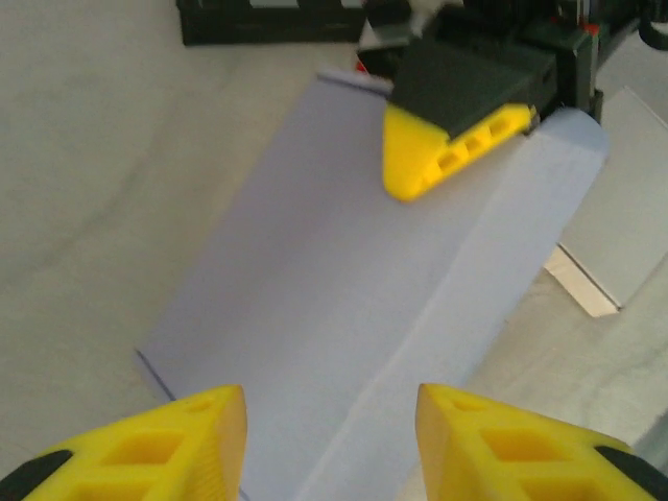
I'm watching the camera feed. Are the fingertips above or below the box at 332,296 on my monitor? In the image, the fingertips are below the box at 332,296.
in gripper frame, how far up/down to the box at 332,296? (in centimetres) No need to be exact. You'd move 3 centimetres down.
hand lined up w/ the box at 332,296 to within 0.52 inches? No.
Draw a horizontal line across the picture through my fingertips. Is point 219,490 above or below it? In the picture, point 219,490 is below the fingertips.
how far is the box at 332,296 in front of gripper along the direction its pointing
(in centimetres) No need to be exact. The box at 332,296 is 9 centimetres ahead.
